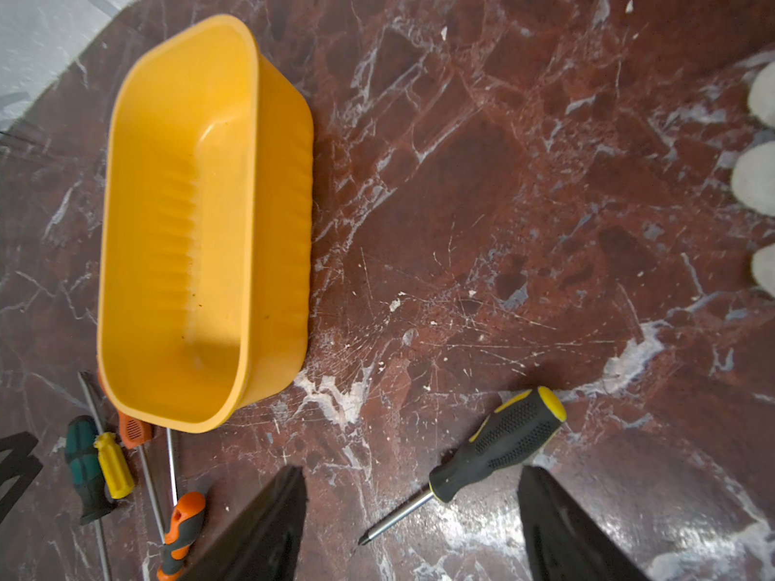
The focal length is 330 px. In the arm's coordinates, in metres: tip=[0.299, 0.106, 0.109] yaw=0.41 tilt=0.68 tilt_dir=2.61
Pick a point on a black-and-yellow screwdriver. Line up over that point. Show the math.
Black-and-yellow screwdriver: pixel (500, 444)
Going straight down, the gripper lands at: (489, 399)
Gap right in the image ≈ 0.010 m
Gap up in the image ≈ -0.014 m
Image right, in the arm's axes = (cos(yaw), sin(yaw)) = (cos(0.41), sin(0.41)) = (0.917, 0.399)
Image up, in the arm's axes = (-sin(yaw), cos(yaw)) = (-0.399, 0.917)
Move = gap right × image right + gap up × image up = 0.010 × (0.917, 0.399) + (-0.014) × (-0.399, 0.917) = (0.015, -0.009) m
Target = tip + move = (0.299, 0.106) + (0.015, -0.009) = (0.314, 0.097) m
Length of the move = √(0.015² + (-0.009)²) = 0.017 m
Lined up before moving (within 0.02 m)? 0.017 < 0.02, so yes
